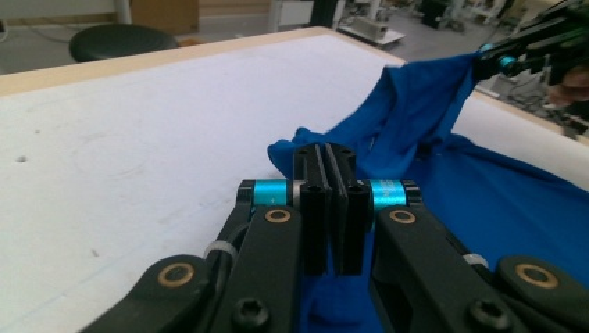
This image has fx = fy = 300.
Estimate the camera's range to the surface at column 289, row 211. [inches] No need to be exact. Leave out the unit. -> 3
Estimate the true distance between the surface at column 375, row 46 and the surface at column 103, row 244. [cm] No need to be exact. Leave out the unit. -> 307
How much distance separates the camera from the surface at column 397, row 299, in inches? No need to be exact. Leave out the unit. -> 3
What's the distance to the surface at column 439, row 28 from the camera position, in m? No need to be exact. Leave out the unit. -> 4.23
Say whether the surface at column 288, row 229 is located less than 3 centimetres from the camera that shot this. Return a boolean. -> False
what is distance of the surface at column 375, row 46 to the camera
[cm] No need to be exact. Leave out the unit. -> 285
